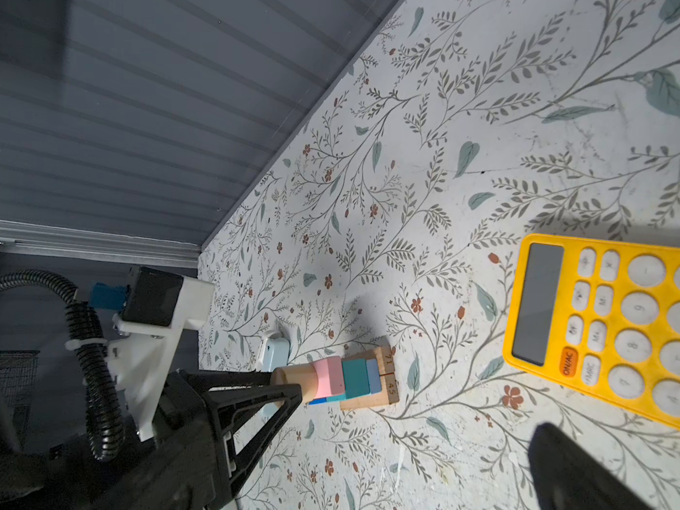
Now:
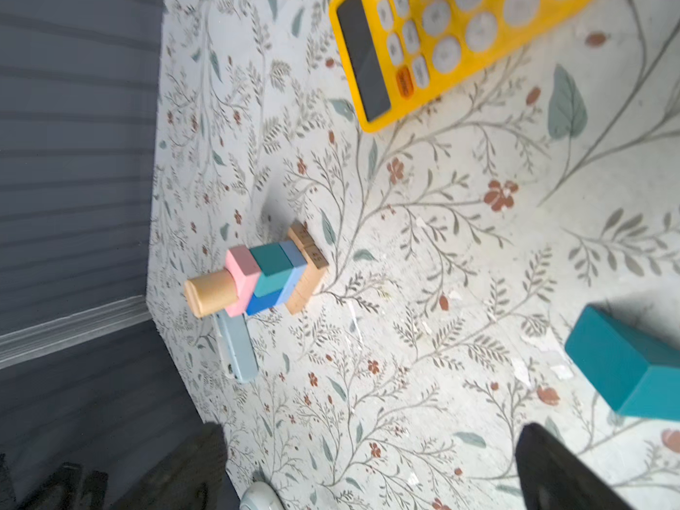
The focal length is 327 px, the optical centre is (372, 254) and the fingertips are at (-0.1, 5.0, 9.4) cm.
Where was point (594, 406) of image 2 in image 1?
out of view
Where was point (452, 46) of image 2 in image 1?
[636, 382]
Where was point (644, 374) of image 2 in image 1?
out of view
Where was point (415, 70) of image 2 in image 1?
[585, 364]
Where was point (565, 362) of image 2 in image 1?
out of view
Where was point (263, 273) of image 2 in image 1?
[345, 393]
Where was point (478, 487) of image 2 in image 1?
out of view
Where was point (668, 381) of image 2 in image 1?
out of view
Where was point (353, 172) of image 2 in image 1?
[467, 358]
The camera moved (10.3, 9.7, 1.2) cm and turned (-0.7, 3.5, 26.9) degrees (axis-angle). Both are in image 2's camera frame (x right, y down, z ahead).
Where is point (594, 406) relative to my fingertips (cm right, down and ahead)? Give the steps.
Same point in image 1: out of view, so can't triangulate
Depth: about 18.0 cm
Right of the camera: about 12.3 cm
Down from the camera: about 7.9 cm
From the fingertips = (right, down, depth) - fingertips = (12.3, 7.9, 18.0) - (-0.1, 5.0, 9.4) = (12.4, 2.9, 8.6) cm
Would closing now pinch that exact spot? no
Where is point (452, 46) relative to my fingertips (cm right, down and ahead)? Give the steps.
Same point in image 1: (636, 382)
Lens distortion: small, but non-square pixels can throw off triangulation
Depth: about 17.3 cm
Right of the camera: about 4.3 cm
Down from the camera: about -10.4 cm
From the fingertips = (right, down, depth) - fingertips = (4.3, -10.4, 17.3) - (-0.1, 5.0, 9.4) = (4.4, -15.4, 7.9) cm
Would closing now pinch that exact spot? no
